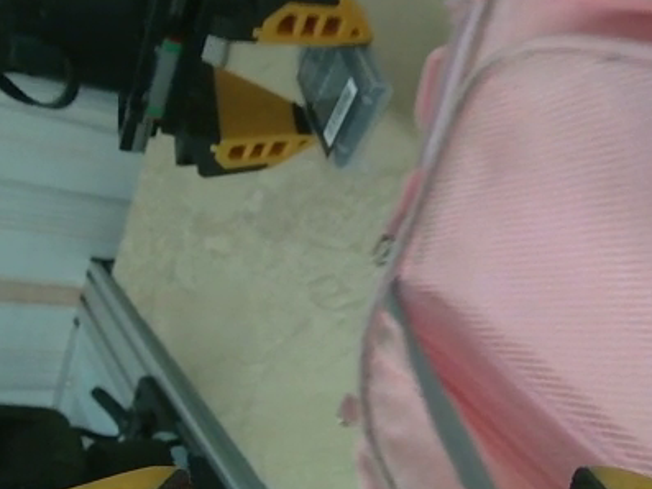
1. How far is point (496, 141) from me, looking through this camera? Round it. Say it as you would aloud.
Eighteen centimetres
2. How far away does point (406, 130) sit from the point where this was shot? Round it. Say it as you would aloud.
Thirty-five centimetres
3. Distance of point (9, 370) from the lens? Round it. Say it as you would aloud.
Seventy-four centimetres
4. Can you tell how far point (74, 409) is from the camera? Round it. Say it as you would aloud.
Seventy-three centimetres
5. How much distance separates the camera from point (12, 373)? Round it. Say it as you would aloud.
Seventy-five centimetres
